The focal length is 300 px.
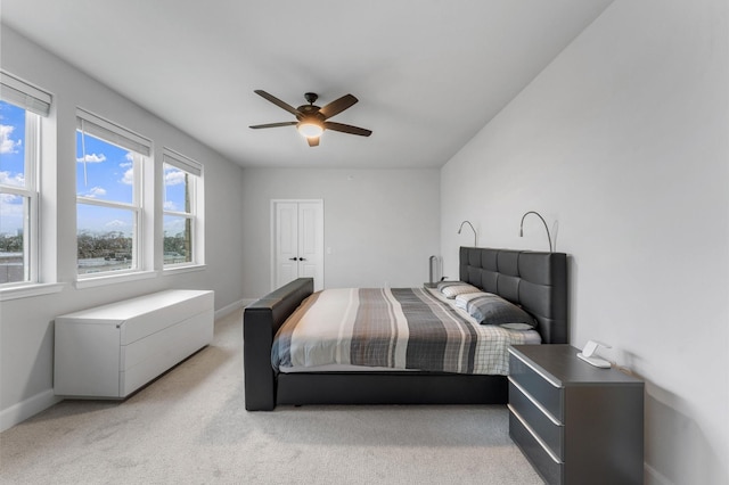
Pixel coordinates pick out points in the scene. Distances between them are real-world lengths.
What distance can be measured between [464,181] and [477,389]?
9.60 ft

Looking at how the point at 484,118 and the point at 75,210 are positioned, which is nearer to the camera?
the point at 75,210

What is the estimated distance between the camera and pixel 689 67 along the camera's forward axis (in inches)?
50.8

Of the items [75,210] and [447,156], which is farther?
[447,156]

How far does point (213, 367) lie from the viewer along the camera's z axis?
2889 mm

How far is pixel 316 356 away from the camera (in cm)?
205

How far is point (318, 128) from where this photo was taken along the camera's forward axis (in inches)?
108

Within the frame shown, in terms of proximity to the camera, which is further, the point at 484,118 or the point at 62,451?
the point at 484,118

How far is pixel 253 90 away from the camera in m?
2.67

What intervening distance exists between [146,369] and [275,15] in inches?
107

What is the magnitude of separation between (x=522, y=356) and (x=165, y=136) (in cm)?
407

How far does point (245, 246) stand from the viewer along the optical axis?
557 cm

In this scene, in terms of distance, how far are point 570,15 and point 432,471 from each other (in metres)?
2.69

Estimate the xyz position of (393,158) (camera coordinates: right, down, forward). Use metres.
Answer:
(0.47, -1.35, 4.89)

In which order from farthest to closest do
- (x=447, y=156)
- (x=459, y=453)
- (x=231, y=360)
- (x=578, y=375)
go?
(x=447, y=156)
(x=231, y=360)
(x=459, y=453)
(x=578, y=375)

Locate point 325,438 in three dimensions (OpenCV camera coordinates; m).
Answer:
(-0.24, 1.20, 1.86)

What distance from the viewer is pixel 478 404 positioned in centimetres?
222

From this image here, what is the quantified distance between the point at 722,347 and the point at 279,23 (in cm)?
266

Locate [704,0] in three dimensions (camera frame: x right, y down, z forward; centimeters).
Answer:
(138, -99, 124)

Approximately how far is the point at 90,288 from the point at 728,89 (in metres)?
4.02

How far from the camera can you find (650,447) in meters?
1.46

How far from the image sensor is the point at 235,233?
5.27 meters

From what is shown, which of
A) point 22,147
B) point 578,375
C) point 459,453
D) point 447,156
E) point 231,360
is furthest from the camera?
point 447,156
